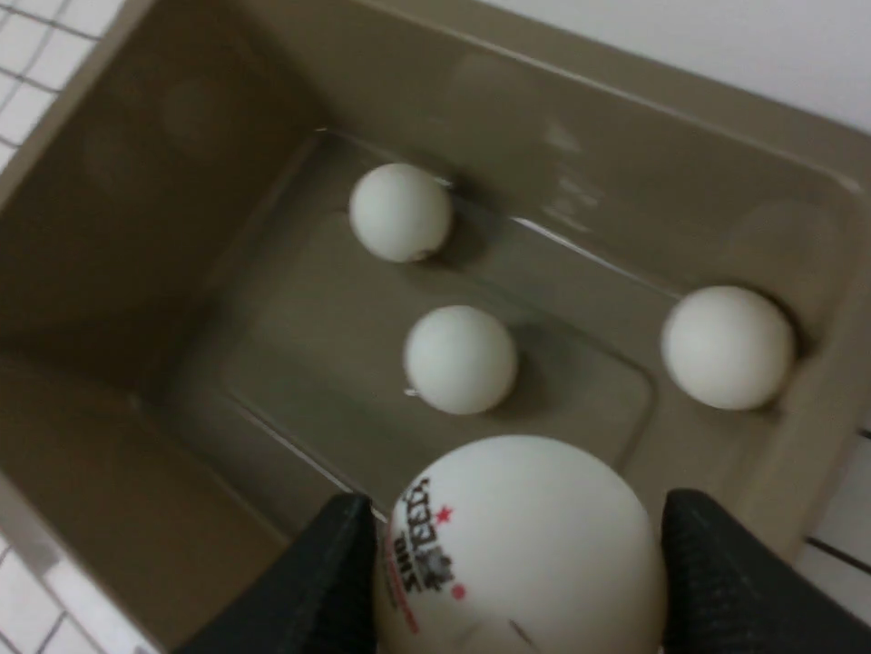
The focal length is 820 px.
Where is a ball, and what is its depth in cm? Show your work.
Location: (523, 570)
Edges: (381, 545), (658, 545)
Span in pixels = 658 - 381 = 277 px
Real span ≈ 3.7 cm
Distance from the camera = focal length × real span / span in pixels = 820 × 3.7 / 277 = 11.0 cm
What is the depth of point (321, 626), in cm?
8.7
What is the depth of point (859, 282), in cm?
22.9
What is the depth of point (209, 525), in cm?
32.8
